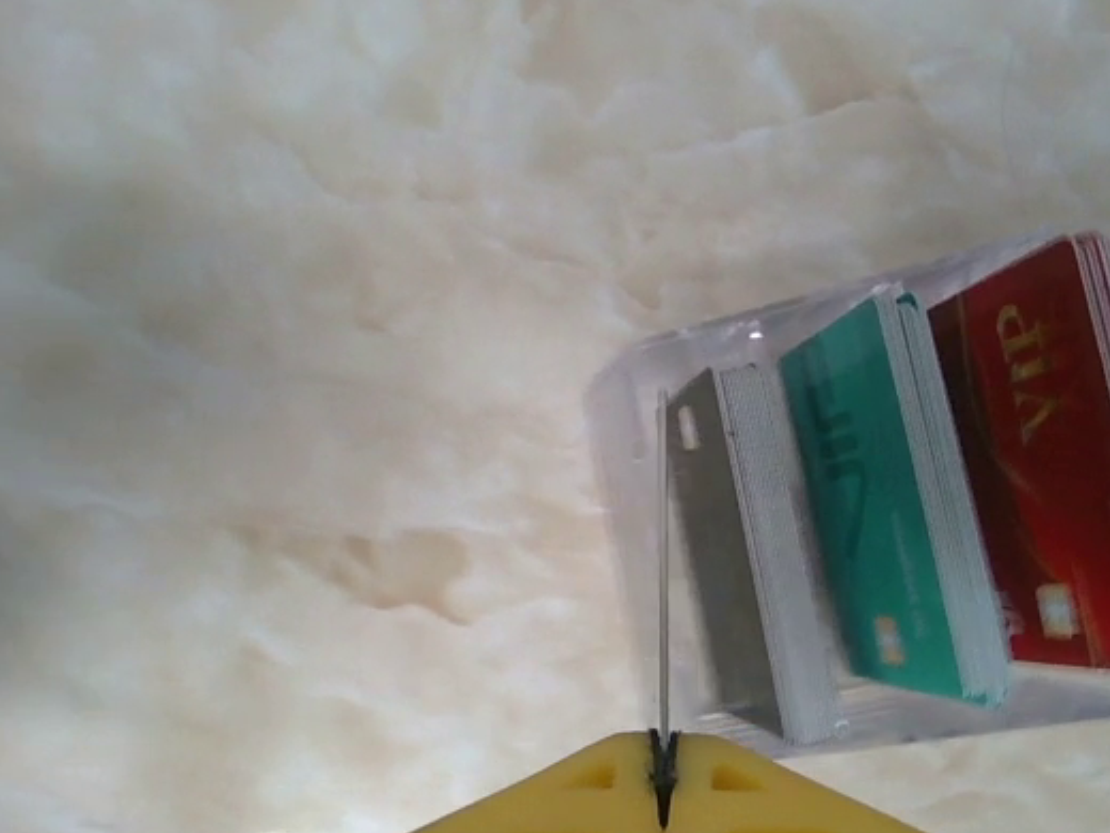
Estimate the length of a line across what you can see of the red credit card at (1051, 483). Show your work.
Actual size ≈ 8.5 cm
Endpoints: (1001, 271), (1095, 664)
Apparent size = sqrt((1095 - 1001)^2 + (664 - 271)^2) = 404 px
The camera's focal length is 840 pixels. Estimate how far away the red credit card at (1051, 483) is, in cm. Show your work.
Depth = focal length * actual size / apparent size = 840 * 8.5 / 404 = 17.7 cm
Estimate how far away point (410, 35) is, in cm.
26.8
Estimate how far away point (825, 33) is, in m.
0.25
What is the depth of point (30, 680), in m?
0.27
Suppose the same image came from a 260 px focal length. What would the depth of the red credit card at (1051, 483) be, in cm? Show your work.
Depth = focal length * actual size / apparent size = 260 * 8.5 / 404 = 5.5 cm
